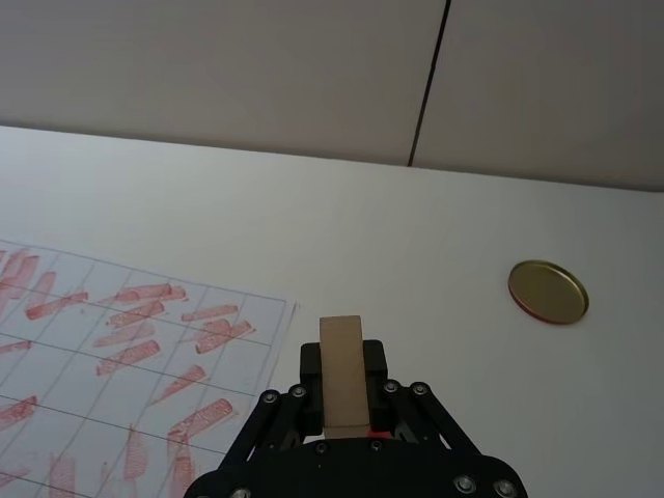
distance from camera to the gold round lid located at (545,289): 0.359 m
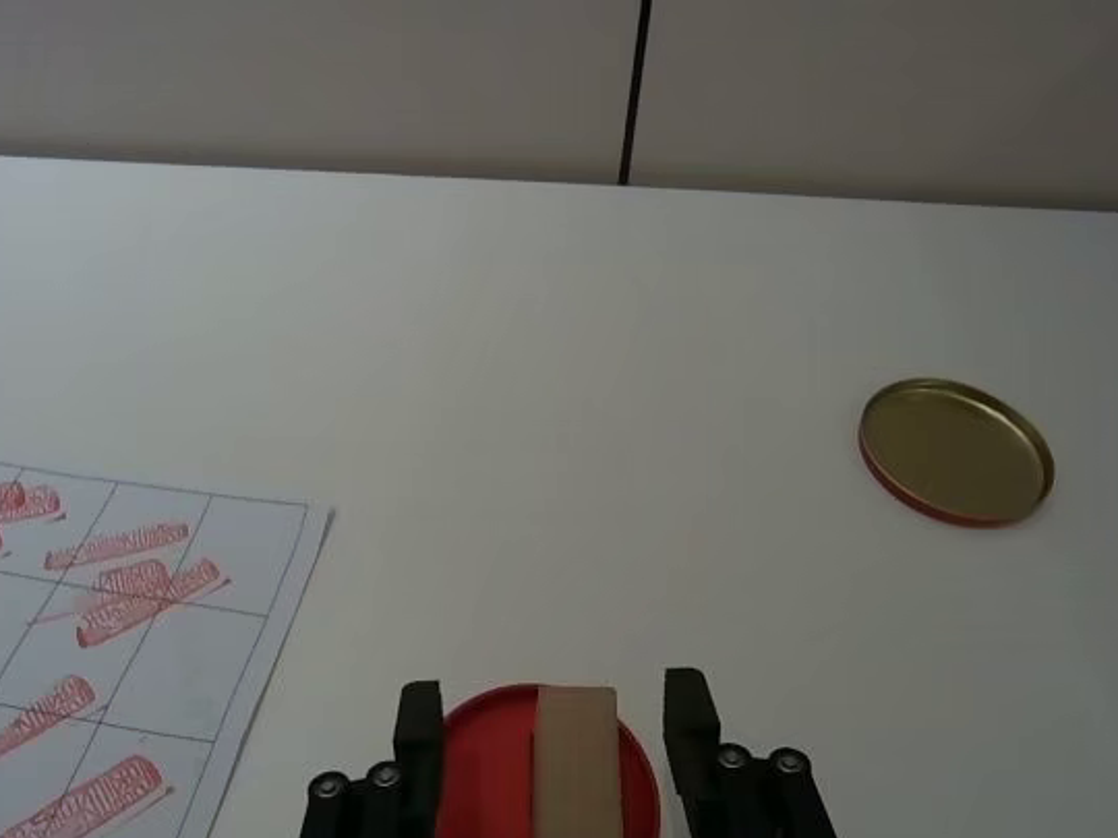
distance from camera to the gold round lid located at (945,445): 0.302 m
